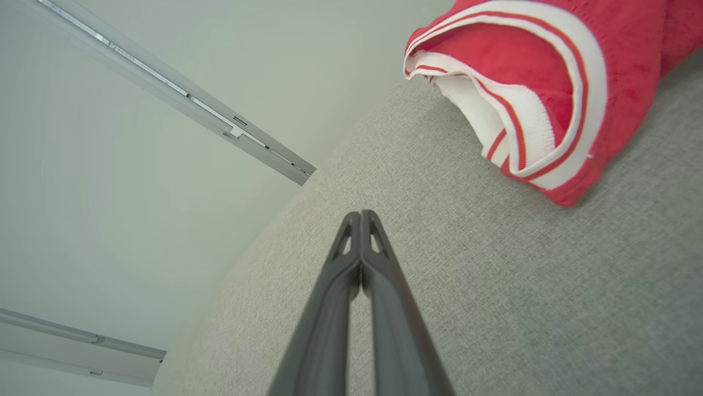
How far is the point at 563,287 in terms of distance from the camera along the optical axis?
129 mm

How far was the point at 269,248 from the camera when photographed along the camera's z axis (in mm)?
407

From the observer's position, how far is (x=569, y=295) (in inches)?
4.96

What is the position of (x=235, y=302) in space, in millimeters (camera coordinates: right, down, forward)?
(-171, 154, 401)

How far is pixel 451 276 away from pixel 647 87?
0.457ft

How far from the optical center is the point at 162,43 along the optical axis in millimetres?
573

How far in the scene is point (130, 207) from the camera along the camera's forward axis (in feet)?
2.464

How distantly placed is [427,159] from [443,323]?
0.442ft

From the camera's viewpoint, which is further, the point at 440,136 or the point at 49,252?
the point at 49,252

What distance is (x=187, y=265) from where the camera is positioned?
0.903 meters

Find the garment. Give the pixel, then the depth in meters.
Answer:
(549, 82), 0.148 meters

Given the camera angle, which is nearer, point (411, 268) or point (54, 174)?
point (411, 268)

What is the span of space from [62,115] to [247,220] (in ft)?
1.652

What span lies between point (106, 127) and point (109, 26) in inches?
8.95

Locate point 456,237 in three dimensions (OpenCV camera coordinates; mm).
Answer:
(70, 26, 182)

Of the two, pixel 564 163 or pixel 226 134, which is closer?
pixel 564 163

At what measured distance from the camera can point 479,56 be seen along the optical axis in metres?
0.183

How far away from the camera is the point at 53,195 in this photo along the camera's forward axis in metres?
0.683
